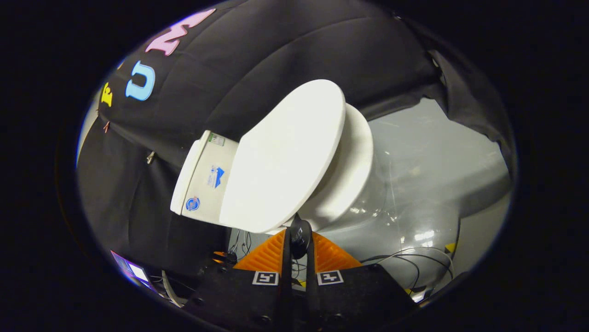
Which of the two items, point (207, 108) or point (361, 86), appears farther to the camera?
point (207, 108)

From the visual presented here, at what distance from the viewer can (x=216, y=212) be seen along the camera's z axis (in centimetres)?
39.6

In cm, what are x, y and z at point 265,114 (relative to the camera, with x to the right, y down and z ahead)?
(-15.4, -30.6, 64.4)

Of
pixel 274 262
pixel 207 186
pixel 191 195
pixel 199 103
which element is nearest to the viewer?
pixel 274 262

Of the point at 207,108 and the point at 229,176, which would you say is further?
the point at 207,108

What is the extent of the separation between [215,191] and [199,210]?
86 mm

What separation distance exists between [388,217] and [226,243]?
140.0 cm

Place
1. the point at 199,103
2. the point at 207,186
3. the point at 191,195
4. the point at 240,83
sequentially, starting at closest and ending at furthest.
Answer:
the point at 191,195 < the point at 207,186 < the point at 240,83 < the point at 199,103

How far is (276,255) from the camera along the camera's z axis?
0.096 meters

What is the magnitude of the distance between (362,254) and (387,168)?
1.084ft

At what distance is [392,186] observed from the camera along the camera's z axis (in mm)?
404

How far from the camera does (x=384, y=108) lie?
1.712 feet

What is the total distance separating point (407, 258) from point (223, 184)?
2.000ft

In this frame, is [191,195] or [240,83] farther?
[240,83]

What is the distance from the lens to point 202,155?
1.373ft

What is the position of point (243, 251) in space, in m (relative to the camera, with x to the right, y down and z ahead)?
(-0.439, 0.730, 0.996)

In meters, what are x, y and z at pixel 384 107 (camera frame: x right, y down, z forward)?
(0.375, -0.321, 0.523)

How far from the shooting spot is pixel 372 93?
19.57 inches

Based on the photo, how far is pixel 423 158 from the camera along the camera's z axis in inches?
13.87

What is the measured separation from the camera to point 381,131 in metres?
0.494

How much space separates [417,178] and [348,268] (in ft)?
1.418

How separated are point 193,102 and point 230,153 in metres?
0.411

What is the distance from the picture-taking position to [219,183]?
43.3cm
